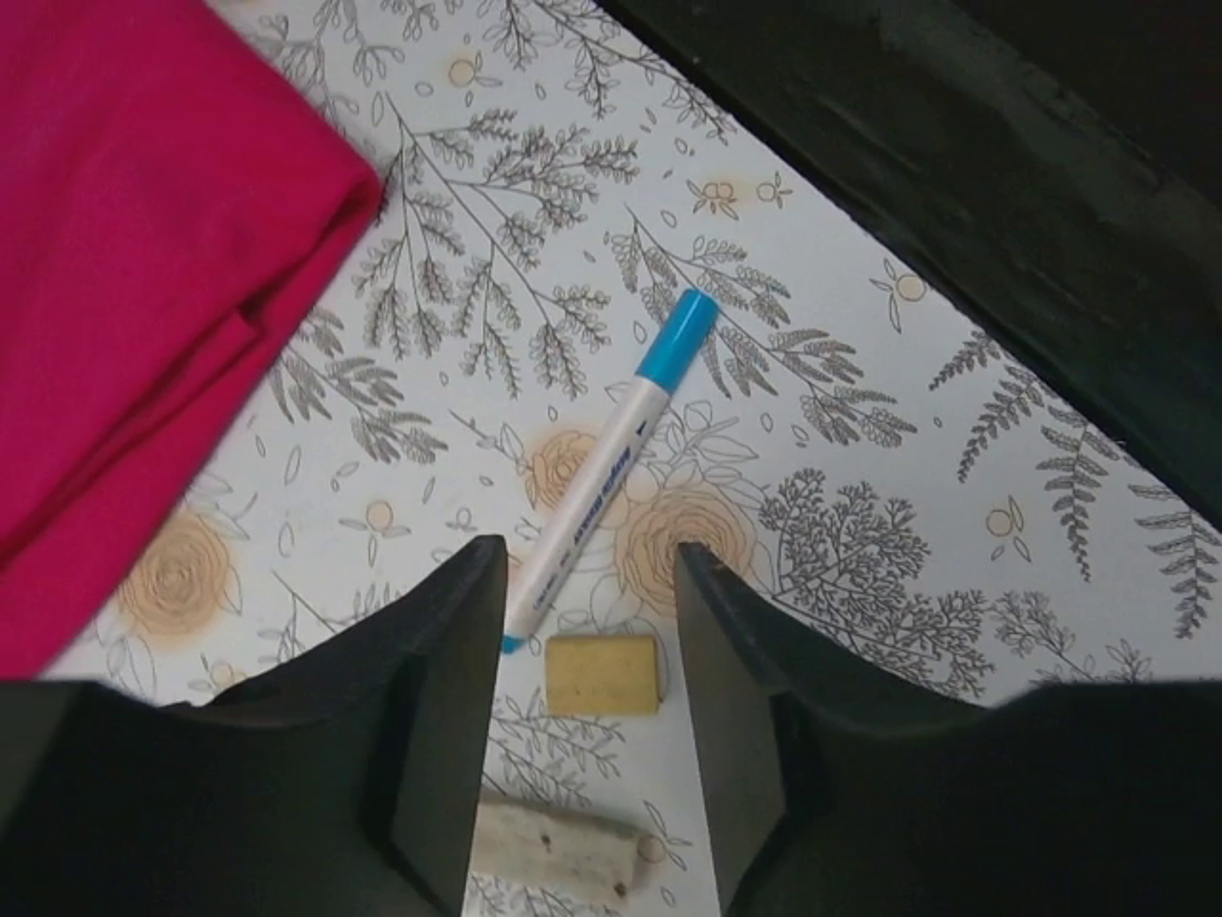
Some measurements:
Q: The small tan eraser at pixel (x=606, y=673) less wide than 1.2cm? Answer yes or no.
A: no
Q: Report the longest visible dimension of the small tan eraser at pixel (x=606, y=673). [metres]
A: 0.033m
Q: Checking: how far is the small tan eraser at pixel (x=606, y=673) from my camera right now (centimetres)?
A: 21.5cm
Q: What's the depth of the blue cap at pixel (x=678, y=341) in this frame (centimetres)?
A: 22.1cm
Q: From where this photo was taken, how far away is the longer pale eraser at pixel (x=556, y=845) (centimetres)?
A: 21.5cm
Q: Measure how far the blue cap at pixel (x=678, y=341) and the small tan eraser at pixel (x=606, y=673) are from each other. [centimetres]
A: 9.9cm
